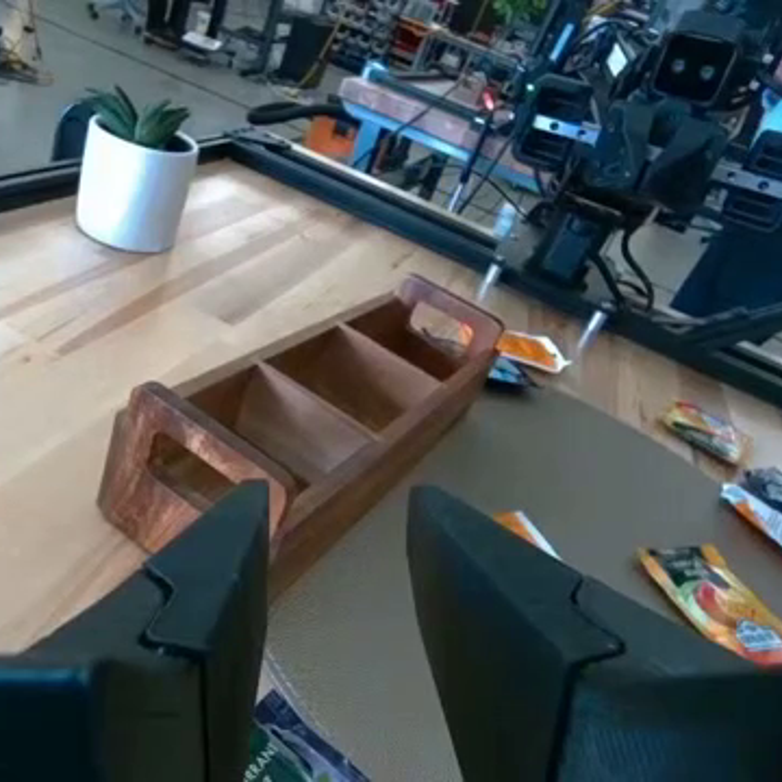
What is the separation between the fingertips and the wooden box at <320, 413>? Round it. Estimated at 8 in.
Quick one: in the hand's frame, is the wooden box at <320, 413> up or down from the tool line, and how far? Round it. The gripper should go 2 in down.
